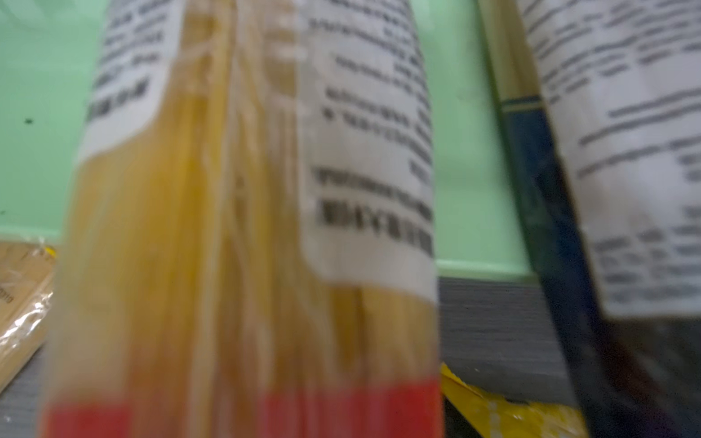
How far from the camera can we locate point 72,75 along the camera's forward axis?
92mm

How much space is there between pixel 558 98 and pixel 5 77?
0.541 ft

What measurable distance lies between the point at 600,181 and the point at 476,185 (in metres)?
0.03

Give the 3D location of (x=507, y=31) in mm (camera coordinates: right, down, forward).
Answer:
(43, -49, 92)

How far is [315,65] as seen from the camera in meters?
0.06

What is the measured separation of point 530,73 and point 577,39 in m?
0.01

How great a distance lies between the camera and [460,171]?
9.1 centimetres

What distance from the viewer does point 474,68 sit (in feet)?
0.35

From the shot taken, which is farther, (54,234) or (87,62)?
(87,62)

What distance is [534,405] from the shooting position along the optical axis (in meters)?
0.16

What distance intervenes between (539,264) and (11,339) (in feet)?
0.85

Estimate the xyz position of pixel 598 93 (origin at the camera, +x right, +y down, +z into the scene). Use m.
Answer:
(0.052, -0.025, 0.071)

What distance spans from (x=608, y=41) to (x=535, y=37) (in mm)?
15

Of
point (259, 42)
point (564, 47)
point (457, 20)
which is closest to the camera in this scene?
point (259, 42)

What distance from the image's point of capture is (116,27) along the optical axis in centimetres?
5.6

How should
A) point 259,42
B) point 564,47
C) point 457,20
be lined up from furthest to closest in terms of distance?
point 457,20 → point 564,47 → point 259,42

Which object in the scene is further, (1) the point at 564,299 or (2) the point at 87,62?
(2) the point at 87,62

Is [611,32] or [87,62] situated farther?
[87,62]

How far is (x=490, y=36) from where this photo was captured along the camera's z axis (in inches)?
3.94

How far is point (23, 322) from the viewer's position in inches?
6.09

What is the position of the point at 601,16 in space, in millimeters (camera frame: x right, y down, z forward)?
(56, -42, 76)

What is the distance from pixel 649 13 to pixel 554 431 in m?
0.17

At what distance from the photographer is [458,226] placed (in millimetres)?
84
